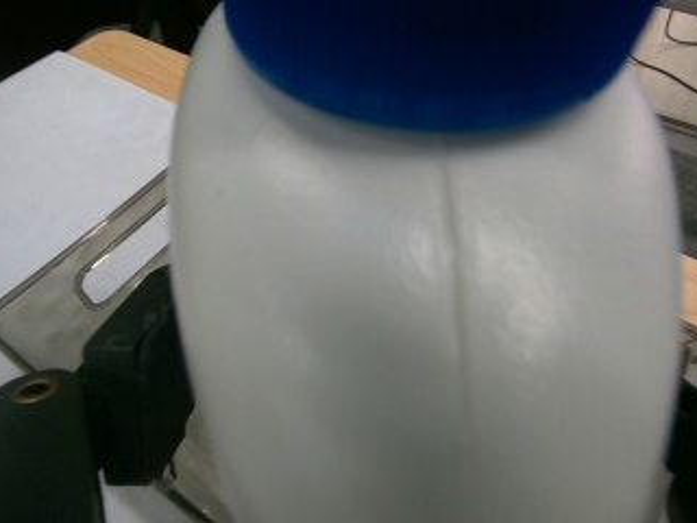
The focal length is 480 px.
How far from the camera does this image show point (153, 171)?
0.321 m

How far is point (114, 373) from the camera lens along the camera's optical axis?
66 millimetres

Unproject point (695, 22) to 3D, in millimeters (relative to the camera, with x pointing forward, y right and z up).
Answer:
(1690, 1177, 812)

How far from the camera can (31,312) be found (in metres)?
0.175

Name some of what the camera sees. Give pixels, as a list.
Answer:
- bottle (421, 327)

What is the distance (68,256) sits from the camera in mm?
188

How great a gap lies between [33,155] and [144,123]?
0.081 metres

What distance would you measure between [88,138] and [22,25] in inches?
47.49

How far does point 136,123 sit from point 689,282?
0.397 metres

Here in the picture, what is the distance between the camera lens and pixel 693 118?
1.400 meters

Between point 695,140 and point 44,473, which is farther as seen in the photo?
point 695,140

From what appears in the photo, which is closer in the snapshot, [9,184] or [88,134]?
[9,184]

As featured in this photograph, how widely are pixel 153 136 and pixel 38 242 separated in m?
0.113

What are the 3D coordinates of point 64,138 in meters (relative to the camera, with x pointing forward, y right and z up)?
(0.335, -0.211, 0.091)

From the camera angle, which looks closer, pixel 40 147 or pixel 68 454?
pixel 68 454

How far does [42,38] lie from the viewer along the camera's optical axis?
4.086 feet

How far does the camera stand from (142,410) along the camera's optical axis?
2.63 inches

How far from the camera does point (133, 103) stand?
0.362m
